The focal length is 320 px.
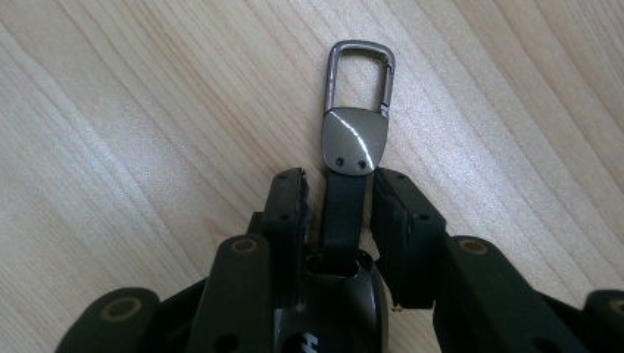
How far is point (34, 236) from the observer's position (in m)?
0.111

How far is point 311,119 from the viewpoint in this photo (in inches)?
4.25

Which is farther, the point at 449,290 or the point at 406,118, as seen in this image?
the point at 406,118

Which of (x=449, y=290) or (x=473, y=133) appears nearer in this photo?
(x=449, y=290)

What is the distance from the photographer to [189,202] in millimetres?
110

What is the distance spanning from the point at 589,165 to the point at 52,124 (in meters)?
0.185

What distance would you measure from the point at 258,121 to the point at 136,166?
0.045 metres

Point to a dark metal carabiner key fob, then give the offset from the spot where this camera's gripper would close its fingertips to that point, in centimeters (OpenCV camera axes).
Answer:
(352, 138), offset (0.2, -1.6, -2.8)

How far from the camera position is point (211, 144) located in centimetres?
10.8

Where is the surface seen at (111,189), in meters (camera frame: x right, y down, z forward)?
(-0.069, 0.004, 0.110)

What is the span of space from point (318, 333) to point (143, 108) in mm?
90

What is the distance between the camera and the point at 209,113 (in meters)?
0.107

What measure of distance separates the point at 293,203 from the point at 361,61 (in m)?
0.058

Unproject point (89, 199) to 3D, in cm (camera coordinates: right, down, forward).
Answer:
(-7.7, 0.8, 11.0)

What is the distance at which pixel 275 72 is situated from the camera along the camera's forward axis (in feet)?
0.349

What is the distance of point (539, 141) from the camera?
0.359 ft

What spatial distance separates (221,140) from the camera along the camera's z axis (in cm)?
10.8
